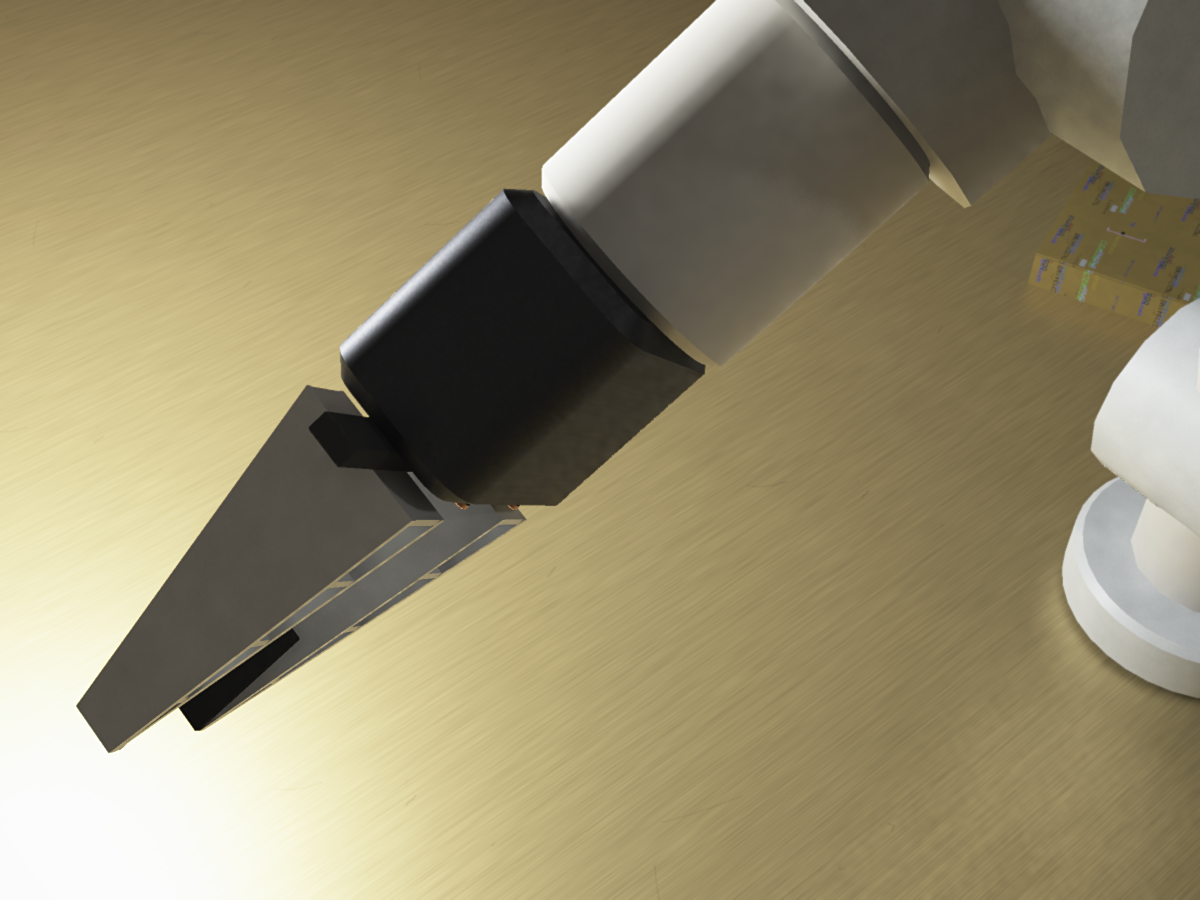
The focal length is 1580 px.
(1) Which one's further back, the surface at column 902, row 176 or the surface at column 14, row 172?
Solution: surface at column 14, row 172
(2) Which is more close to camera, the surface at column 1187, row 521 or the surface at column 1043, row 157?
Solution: surface at column 1187, row 521
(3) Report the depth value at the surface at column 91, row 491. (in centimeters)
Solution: 91.4
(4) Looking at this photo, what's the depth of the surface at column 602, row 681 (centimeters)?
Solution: 82.3
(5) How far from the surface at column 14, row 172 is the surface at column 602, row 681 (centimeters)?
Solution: 61.1
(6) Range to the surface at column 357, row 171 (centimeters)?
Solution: 113.7
